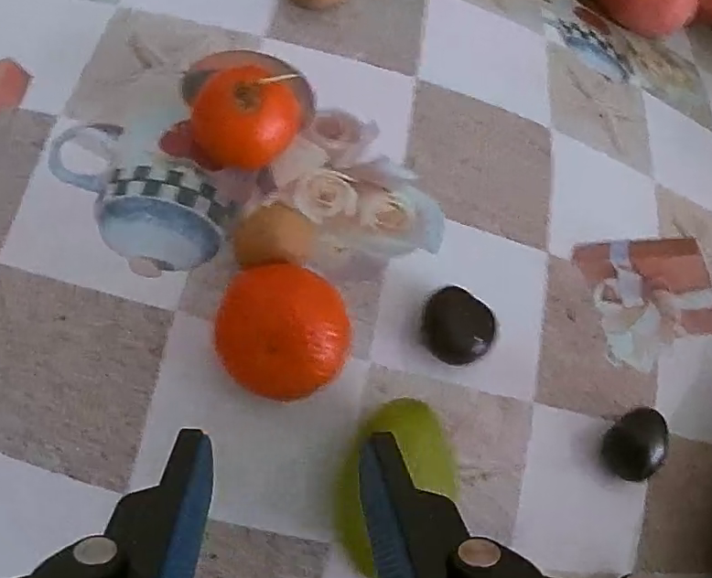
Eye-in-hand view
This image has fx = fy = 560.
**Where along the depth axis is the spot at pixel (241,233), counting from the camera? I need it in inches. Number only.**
6.8

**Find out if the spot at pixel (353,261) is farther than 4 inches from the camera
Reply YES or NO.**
YES.

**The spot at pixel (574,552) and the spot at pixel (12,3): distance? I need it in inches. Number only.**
13.0

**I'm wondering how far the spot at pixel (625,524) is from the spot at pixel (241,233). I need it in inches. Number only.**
7.5

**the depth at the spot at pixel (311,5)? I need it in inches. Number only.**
8.7

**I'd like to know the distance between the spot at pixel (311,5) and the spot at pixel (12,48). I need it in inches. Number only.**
5.1

